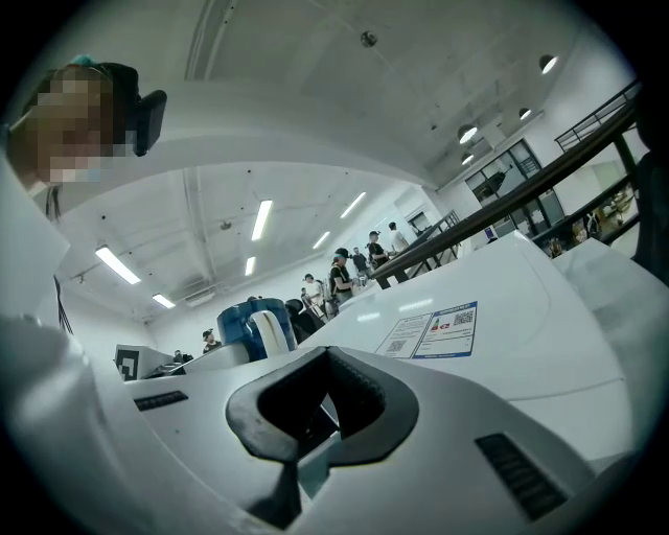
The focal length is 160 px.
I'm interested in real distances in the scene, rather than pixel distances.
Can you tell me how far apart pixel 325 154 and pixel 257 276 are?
4506 millimetres

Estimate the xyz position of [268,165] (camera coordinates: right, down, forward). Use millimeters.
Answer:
(-1159, -1813, 2459)

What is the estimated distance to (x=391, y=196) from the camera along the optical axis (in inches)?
174.80

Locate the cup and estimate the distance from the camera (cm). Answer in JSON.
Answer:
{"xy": [251, 324], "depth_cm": 12.1}

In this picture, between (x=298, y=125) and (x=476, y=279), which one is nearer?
(x=476, y=279)

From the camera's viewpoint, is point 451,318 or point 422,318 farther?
point 422,318

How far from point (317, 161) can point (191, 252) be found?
3.343 meters

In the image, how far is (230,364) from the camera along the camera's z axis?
96 mm

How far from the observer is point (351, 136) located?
1.643 m

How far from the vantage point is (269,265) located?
16.117 feet

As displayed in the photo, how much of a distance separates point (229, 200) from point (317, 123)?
2.270 meters

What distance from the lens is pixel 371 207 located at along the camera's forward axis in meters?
4.838

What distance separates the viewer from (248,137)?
2.575ft

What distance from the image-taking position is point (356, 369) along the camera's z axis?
2.89 inches

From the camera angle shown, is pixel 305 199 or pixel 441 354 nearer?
pixel 441 354

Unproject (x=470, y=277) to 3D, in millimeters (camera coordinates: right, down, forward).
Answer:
(157, 13, 144)

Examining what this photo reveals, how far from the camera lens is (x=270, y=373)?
0.221ft

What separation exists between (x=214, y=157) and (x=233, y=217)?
8.279ft
